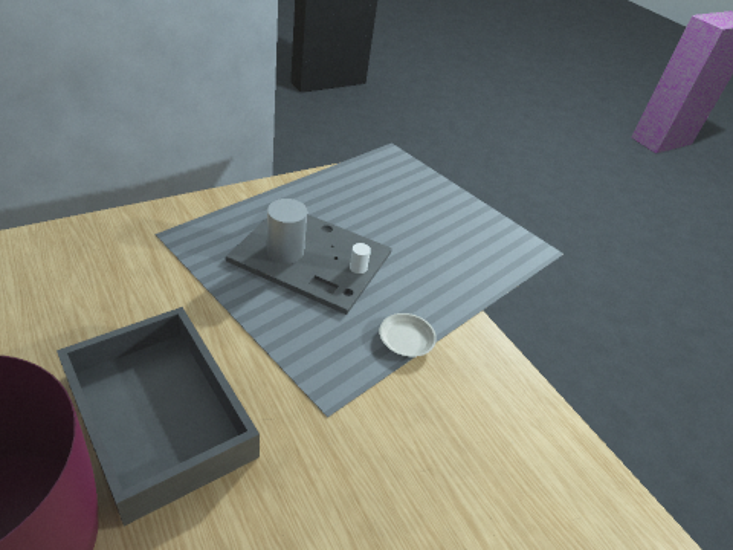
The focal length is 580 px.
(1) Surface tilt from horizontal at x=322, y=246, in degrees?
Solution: 0 degrees.
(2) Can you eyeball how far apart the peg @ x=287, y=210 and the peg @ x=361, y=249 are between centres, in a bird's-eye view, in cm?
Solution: 9.8 cm.
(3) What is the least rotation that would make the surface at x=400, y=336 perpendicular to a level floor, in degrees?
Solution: 90 degrees.
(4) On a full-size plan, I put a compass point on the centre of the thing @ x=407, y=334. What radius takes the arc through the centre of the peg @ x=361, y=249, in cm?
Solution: 12.4 cm.
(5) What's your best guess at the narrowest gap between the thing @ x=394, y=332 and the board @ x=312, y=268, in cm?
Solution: 4.4 cm.
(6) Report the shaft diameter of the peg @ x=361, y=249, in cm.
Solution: 2.3 cm.
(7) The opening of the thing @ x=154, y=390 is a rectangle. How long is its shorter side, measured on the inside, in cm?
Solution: 11.3 cm.
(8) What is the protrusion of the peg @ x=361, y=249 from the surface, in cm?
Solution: 3.2 cm.
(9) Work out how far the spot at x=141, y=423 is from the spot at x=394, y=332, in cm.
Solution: 29.6 cm.
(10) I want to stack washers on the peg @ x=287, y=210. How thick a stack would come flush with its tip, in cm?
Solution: 6.7 cm.
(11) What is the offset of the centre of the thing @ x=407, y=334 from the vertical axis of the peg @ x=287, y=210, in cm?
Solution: 20.1 cm.
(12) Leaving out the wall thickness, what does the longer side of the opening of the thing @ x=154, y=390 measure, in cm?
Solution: 16.4 cm.
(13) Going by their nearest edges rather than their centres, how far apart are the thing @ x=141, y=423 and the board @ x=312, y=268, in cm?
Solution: 12.2 cm.
